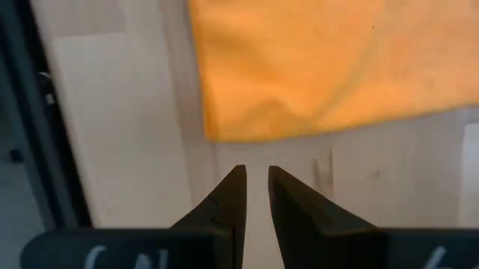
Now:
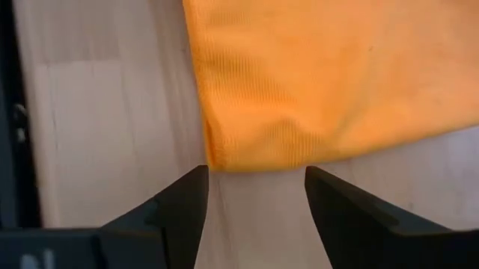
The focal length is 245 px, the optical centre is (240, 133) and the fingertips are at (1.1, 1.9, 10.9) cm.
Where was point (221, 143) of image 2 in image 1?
[216, 117]
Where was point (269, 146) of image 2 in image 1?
[258, 120]
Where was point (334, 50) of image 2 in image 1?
[334, 28]
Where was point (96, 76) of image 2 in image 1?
[106, 47]
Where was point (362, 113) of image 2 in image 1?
[350, 93]
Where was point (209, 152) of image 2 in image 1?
[207, 123]
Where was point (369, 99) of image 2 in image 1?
[360, 79]
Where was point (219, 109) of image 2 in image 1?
[217, 85]
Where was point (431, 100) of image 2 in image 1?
[425, 82]
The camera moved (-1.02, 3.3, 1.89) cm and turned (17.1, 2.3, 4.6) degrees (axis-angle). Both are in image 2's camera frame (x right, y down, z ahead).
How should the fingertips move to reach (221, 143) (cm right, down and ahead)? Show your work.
Same point in image 1: (216, 117)
Lens distortion: small
With the camera's turn undone = (216, 117) rotated by (-17.1, -2.3, -4.6) degrees = (207, 194)
Disparity in y = 194 - 143 = 51 px
Pixels from centre = 194 - 133 = 61 px
Depth = (focal length * move down - pixels from centre * move ahead) / disparity = (245 * 3.3 - 61 * 1.89) / 51 = (808.5 - 115.29) / 51 = 693.21 / 51 = 13.6 cm
Right of the camera = (x - centre x) * depth / focal length = (221 - 240) * 13.6 / 245 = -1.1 cm
Down from the camera = (y - centre y) * depth / focal length = (143 - 133) * 13.6 / 245 = 0.6 cm
From the fingertips = (right, down, depth) - fingertips = (-1.1, 0.6, 13.6) - (1.1, 1.9, 10.9) = (-2.2, -1.3, 2.7) cm
Is that point where the fingertips would close? no
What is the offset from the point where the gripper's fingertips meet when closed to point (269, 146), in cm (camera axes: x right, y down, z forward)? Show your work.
Same point in image 1: (258, 120)
Lens distortion: small
With the camera's turn undone = (258, 120) rotated by (-17.1, -2.3, -4.6) degrees = (250, 193)
Disparity in y = 193 - 146 = 47 px
Pixels from centre = 193 - 133 = 60 px
Depth = (focal length * move down - pixels from centre * move ahead) / disparity = (245 * 3.3 - 60 * 1.89) / 47 = (808.5 - 113.4) / 47 = 695.1 / 47 = 14.8 cm
Right of the camera = (x - centre x) * depth / focal length = (269 - 240) * 14.8 / 245 = 1.8 cm
Down from the camera = (y - centre y) * depth / focal length = (146 - 133) * 14.8 / 245 = 0.8 cm
From the fingertips = (right, down, depth) - fingertips = (1.8, 0.8, 14.8) - (1.1, 1.9, 10.9) = (0.7, -1.1, 3.9) cm
Is that point where the fingertips would close? no
